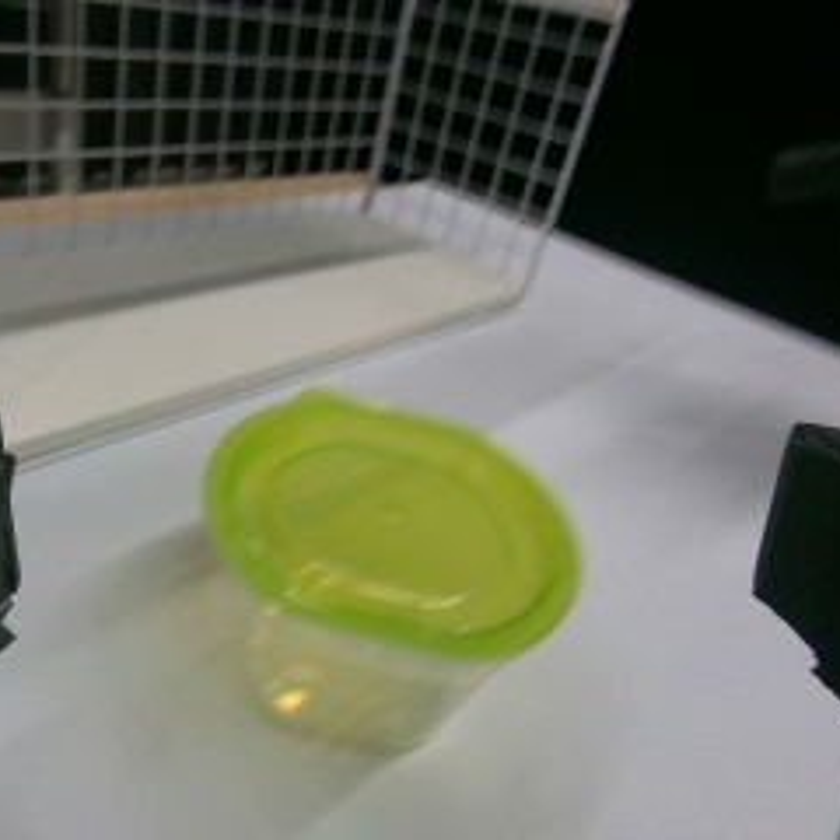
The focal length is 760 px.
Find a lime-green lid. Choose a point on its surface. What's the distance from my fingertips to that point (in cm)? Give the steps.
Where the fingertips would meet: pixel (380, 470), depth ≈ 11.4 cm
Lime-green lid: pixel (390, 530), depth ≈ 21.1 cm
Ahead = object depth - fingertip depth = 21.1 - 11.4 = 9.7 cm
Right of the fingertips ≈ 1.1 cm
Down from the fingertips ≈ 2.3 cm
Straight-line distance = sqrt(ahead^2 + right^2 + down^2) = sqrt(9.7^2 + 1.1^2 + 2.3^2) = 10.0 cm
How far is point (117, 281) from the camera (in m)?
0.412
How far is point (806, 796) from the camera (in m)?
0.234
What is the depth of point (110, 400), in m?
0.316
